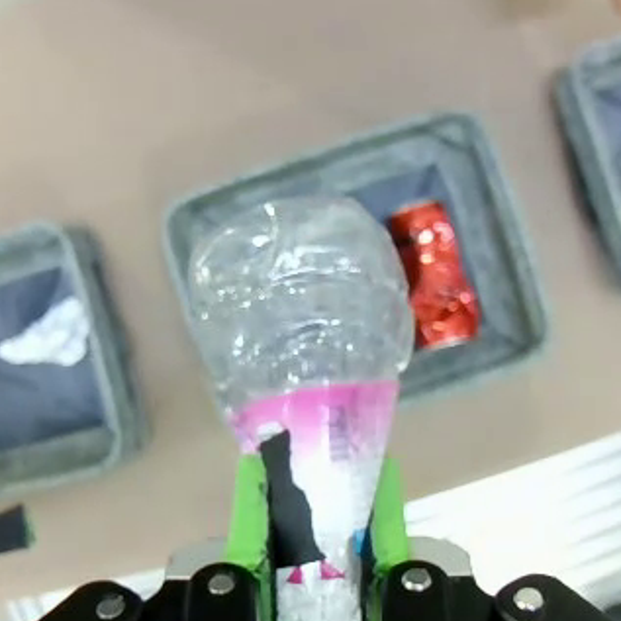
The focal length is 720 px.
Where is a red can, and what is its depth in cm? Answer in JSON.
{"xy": [443, 296], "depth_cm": 59.5}
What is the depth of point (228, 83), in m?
0.658
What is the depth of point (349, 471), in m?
0.125
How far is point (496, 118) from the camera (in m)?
0.630
